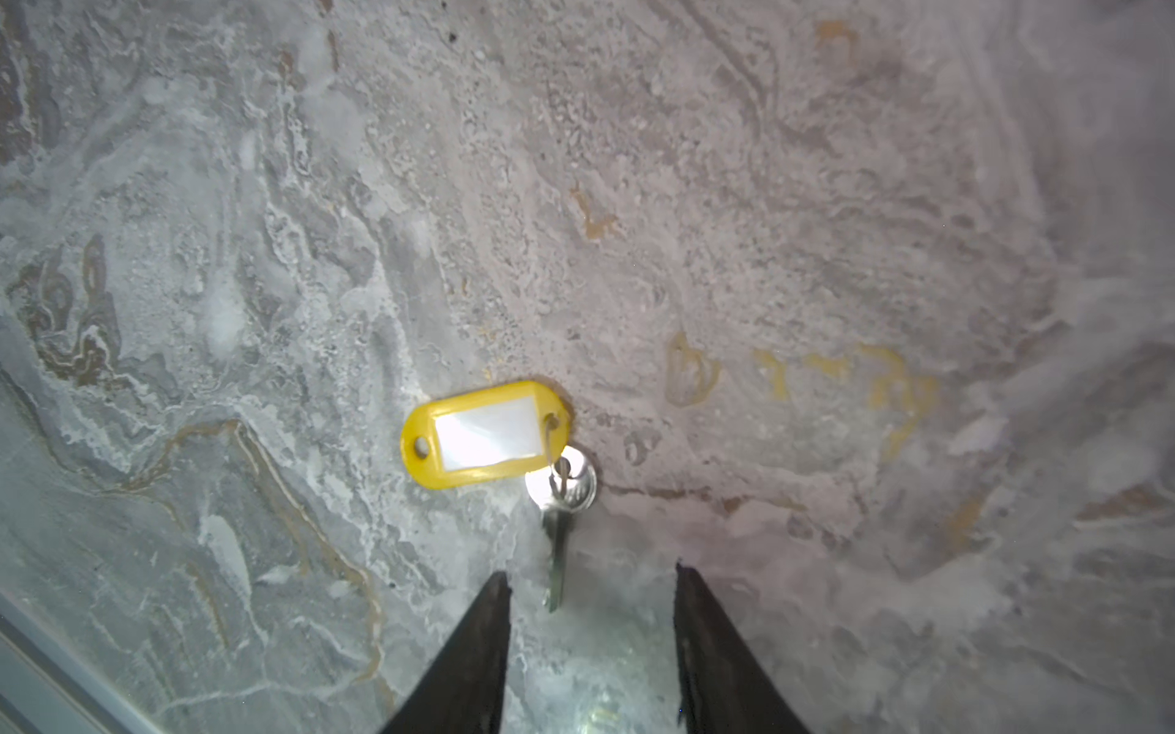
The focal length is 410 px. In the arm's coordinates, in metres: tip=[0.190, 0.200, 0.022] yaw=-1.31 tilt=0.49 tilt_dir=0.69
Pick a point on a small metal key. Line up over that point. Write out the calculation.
Small metal key: at (559, 520)
Going straight down, the gripper lands at: (597, 563)
Gap right in the image ≈ -0.011 m
Gap up in the image ≈ 0.010 m
Image right, in the arm's axes = (cos(yaw), sin(yaw)) = (cos(-1.31), sin(-1.31)) = (0.258, -0.966)
Image up, in the arm's axes = (-sin(yaw), cos(yaw)) = (0.966, 0.258)
Move = gap right * image right + gap up * image up = -0.011 * (0.258, -0.966) + 0.010 * (0.966, 0.258) = (0.007, 0.013) m
Goal = tip + move = (0.190, 0.200) + (0.007, 0.013) = (0.197, 0.213) m
Distance to move = sqrt(0.007^2 + 0.013^2) = 0.015 m
Lined up already (within 0.02 m)? 0.015 < 0.02, so yes
